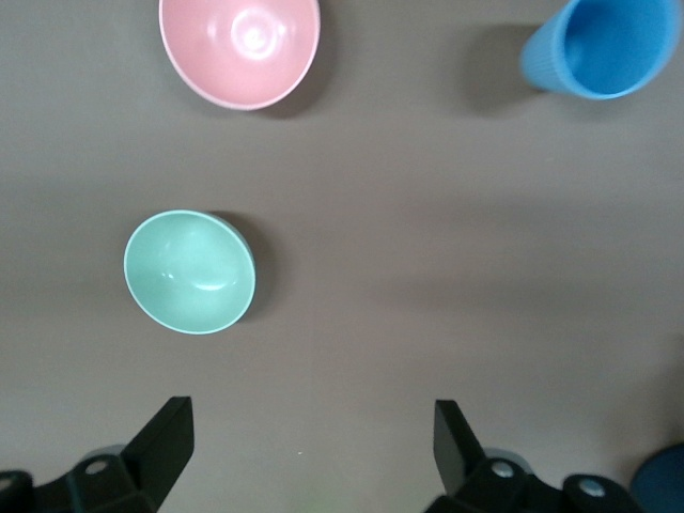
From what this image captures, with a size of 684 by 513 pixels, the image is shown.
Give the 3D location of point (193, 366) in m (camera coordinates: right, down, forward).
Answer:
(-0.190, 0.136, 0.519)

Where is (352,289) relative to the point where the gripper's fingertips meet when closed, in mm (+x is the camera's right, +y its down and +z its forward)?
(19, -24, 313)

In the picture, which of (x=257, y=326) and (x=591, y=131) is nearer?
(x=591, y=131)

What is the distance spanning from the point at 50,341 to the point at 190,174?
0.290 metres

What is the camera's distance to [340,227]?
17.92 inches

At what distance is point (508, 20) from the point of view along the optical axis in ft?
1.268

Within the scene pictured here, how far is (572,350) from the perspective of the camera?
49.2 centimetres

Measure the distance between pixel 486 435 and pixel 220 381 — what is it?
1.150 feet

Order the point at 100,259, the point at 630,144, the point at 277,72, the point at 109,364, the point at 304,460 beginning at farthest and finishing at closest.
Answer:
the point at 304,460, the point at 109,364, the point at 100,259, the point at 630,144, the point at 277,72

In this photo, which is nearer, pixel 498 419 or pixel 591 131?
pixel 591 131

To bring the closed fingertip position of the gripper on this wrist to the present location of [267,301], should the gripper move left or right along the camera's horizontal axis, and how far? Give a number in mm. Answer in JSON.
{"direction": "left", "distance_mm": 80}

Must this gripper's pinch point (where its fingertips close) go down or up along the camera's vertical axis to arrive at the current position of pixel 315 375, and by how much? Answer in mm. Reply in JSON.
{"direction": "down", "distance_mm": 87}

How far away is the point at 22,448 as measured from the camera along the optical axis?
0.568 metres

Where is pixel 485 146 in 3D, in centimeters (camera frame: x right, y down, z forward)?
(14.5, -11.4, 42.3)

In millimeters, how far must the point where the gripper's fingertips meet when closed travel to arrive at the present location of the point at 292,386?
377

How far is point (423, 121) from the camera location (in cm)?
41.7

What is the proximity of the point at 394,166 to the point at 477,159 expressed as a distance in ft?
0.279

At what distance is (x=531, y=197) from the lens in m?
0.437

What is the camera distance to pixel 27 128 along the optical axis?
1.418 feet

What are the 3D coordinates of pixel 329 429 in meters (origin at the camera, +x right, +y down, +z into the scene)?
(-0.020, 0.224, 0.541)

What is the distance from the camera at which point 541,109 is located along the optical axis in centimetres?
41.0

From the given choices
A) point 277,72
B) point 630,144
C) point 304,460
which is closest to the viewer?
point 277,72

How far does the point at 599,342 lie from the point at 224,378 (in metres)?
0.459

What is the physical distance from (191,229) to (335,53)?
23.2cm

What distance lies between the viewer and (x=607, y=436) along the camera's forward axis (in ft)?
1.736

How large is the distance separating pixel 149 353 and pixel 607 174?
565mm

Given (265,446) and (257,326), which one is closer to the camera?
(257,326)
